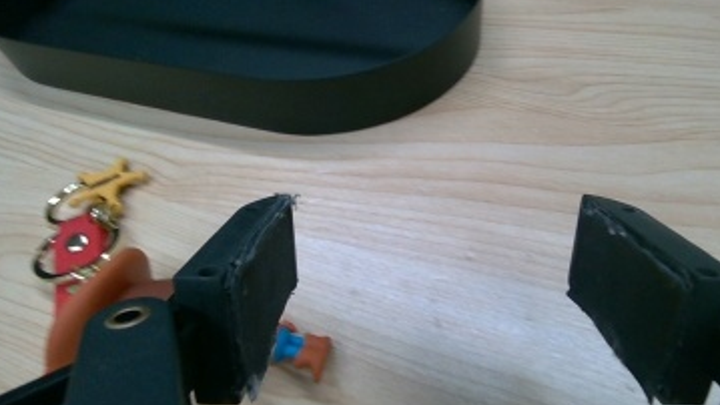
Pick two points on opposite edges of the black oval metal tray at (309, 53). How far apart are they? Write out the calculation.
Physical span ≈ 24.2 cm
Opposite edges: (3, 51), (476, 51)
Span in the image = 476 - 3 = 473 px
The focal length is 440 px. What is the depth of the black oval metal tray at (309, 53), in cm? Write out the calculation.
Depth = focal length × physical span / span in the image = 440 × 24.2 / 473 = 22.5 cm
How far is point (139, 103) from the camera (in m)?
0.217
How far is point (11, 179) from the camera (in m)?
0.195
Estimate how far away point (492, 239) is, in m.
0.152
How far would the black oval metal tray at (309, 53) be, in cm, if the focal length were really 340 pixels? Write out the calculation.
Depth = focal length × physical span / span in the image = 340 × 24.2 / 473 = 17.4 cm
